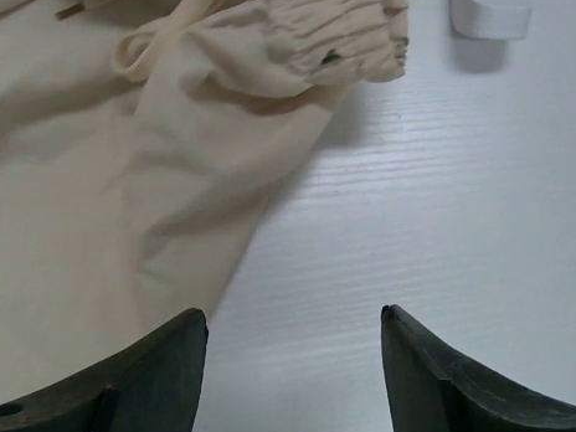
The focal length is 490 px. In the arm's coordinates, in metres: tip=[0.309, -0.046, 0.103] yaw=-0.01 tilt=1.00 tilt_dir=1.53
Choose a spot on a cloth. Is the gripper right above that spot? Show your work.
Cloth: pixel (91, 193)
Going straight down, the gripper lands at: (293, 317)
Offset right in the image ≈ -0.094 m
Offset up in the image ≈ 0.059 m
Image right, in the arm's axes = (cos(yaw), sin(yaw)) = (cos(-0.01), sin(-0.01)) = (1.000, -0.010)
Image up, in the arm's axes = (-sin(yaw), cos(yaw)) = (0.010, 1.000)
Move = offset right * image right + offset up * image up = -0.094 * (1.000, -0.010) + 0.059 * (0.010, 1.000) = (-0.093, 0.060) m
Target = tip + move = (0.309, -0.046) + (-0.093, 0.060) = (0.216, 0.014) m
Distance to move = sqrt((-0.093)^2 + 0.060^2) = 0.111 m
Lined up (within 0.02 m)? 0.111 >= 0.02, so no
